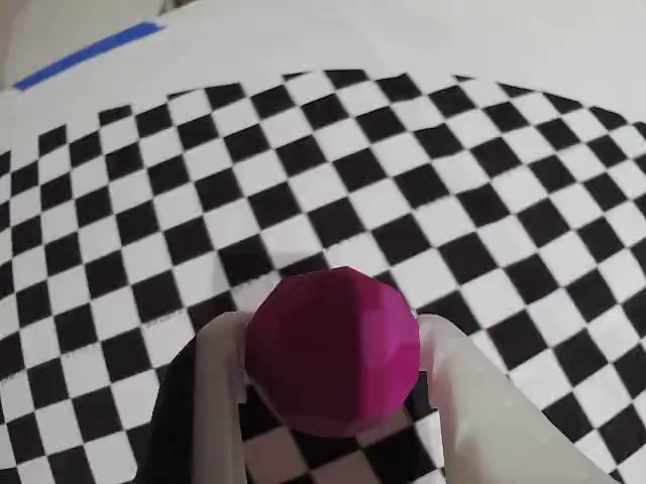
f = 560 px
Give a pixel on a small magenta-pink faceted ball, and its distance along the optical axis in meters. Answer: column 333, row 349, 0.104 m
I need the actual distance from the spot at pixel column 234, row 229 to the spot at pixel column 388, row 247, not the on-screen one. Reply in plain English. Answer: The straight-line distance between the spot at pixel column 234, row 229 and the spot at pixel column 388, row 247 is 0.065 m.
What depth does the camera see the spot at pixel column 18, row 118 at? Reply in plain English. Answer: The camera sees the spot at pixel column 18, row 118 at a depth of 0.270 m.
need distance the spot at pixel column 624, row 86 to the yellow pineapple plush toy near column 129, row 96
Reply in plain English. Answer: No yellow pineapple plush toy in view, so I can't say.
